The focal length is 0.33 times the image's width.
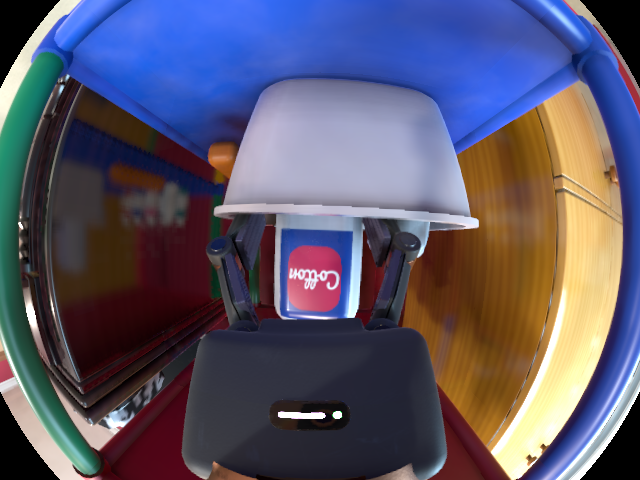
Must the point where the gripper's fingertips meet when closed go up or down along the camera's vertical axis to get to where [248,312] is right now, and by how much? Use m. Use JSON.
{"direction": "down", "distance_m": 0.045}

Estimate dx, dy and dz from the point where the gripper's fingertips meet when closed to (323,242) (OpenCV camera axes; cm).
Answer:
(0.7, 1.7, 2.8)

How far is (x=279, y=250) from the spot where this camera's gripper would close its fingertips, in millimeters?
51

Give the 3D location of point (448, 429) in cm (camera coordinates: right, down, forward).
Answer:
(13.3, 19.6, 12.8)

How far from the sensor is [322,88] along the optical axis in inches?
4.48

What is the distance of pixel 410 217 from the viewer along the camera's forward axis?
99 mm

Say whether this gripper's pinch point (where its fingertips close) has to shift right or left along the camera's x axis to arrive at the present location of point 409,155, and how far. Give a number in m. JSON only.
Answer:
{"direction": "right", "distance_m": 0.055}

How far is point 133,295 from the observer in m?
0.189

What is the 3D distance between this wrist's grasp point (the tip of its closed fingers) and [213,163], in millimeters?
162

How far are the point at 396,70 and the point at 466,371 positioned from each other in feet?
1.466

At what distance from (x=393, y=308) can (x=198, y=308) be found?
395mm

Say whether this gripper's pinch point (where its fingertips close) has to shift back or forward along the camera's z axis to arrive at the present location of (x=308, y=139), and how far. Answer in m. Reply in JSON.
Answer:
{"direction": "back", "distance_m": 0.026}

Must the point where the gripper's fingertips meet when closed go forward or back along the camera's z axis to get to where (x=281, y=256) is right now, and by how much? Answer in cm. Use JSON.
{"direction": "forward", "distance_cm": 3.4}

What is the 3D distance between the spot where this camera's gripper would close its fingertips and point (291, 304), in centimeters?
7.7

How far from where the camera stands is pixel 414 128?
11.0 cm

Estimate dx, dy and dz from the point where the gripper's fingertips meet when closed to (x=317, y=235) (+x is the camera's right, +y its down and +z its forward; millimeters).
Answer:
(2, 12, 28)

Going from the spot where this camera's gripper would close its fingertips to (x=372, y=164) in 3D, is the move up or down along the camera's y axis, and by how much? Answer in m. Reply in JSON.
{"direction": "up", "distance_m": 0.025}

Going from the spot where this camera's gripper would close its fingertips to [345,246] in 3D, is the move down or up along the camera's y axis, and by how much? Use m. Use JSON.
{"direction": "down", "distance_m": 0.020}

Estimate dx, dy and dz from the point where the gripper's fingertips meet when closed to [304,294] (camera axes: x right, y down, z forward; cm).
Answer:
(-0.8, 5.8, 3.0)

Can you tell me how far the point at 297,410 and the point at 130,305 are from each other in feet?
0.900
